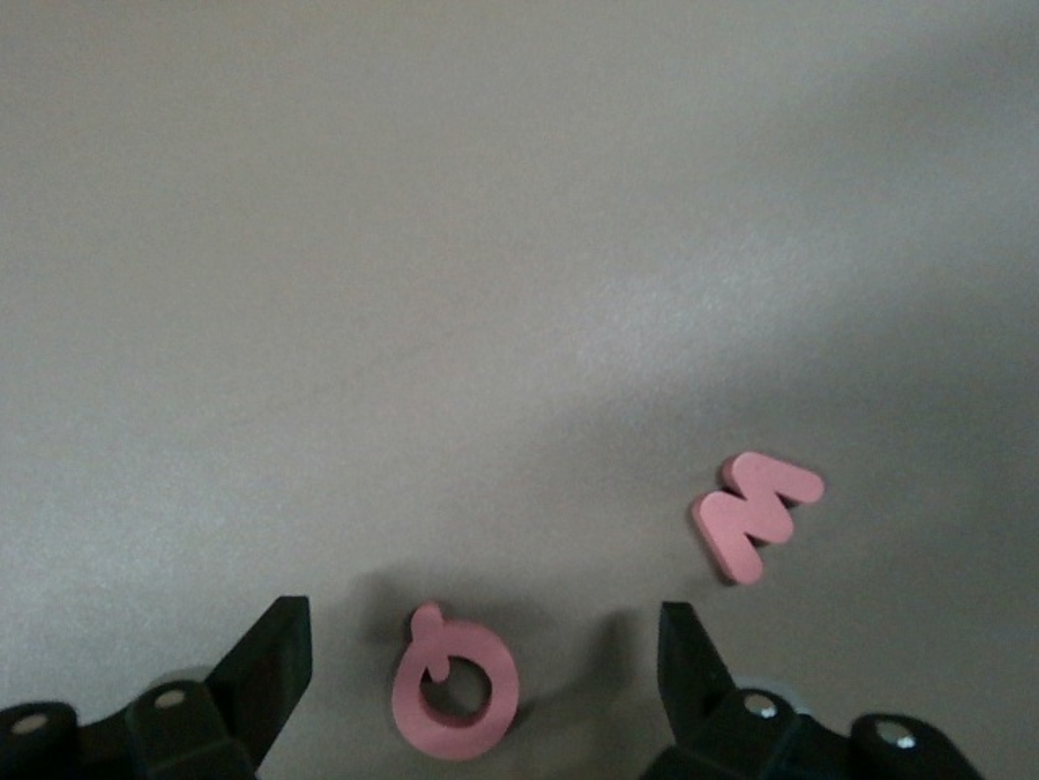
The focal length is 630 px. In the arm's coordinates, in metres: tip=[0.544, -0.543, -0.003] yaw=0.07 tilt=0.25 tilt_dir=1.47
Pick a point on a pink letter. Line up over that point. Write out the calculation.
Pink letter: pixel (442, 735)
Where the gripper would land: (485, 635)
Offset right in the picture ≈ -0.011 m
Offset up in the picture ≈ -0.023 m
Picture right, in the arm's axes = (cos(yaw), sin(yaw)) = (cos(0.07), sin(0.07)) = (0.998, 0.070)
Picture up, in the arm's axes = (-sin(yaw), cos(yaw)) = (-0.070, 0.998)
Move = offset right × picture right + offset up × picture up = -0.011 × (0.998, 0.070) + (-0.023) × (-0.070, 0.998) = (-0.009, -0.024) m
Goal = tip + move = (0.544, -0.543) + (-0.009, -0.024) = (0.535, -0.567) m
Length of the move = √((-0.009)² + (-0.024)²) = 0.026 m
Lined up to begin with (within 0.02 m)? 0.026 ≥ 0.02, so no
